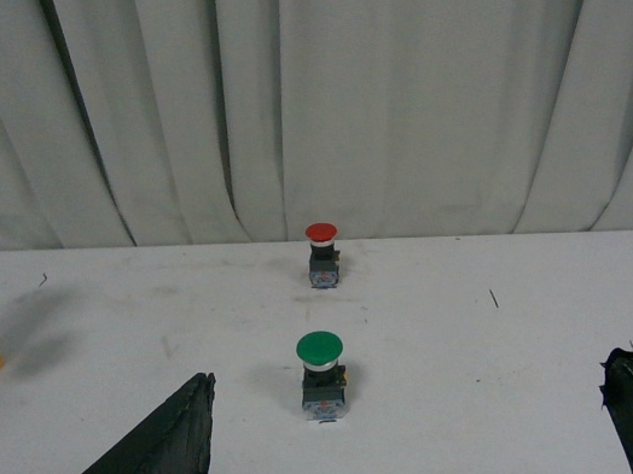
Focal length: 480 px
**What distance along the pointing axis separates the jaws from the green button, in centimetres? Use a full sentence.**
The remaining forward travel before the fingers are even with the green button is 23.2 centimeters.

**Which way should I jog the tool to line it up with the green button, left or right? Use a full sentence.**
The side of the gripper that the green button is on is the left.

